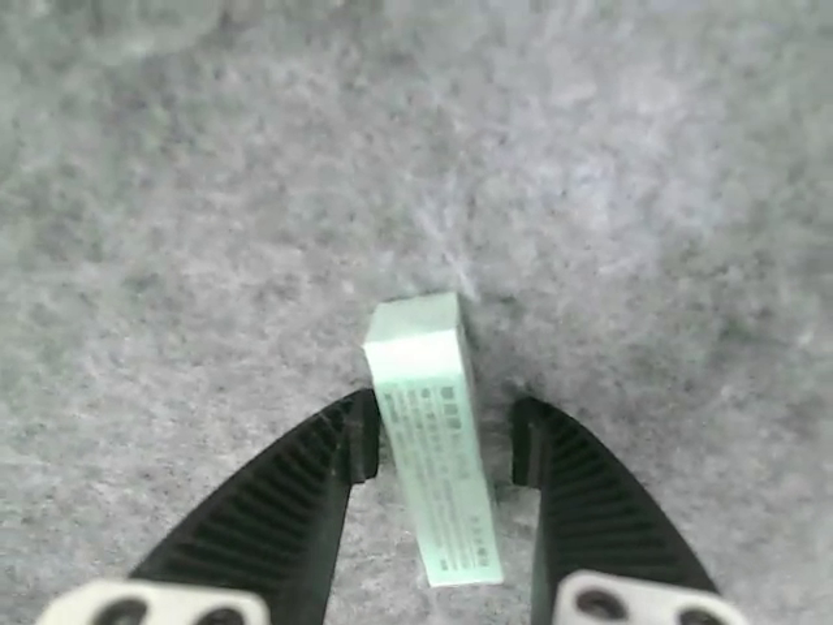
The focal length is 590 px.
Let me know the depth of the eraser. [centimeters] Roughly 11.9 centimetres from the viewpoint.
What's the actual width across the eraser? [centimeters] Something like 1.8 centimetres.
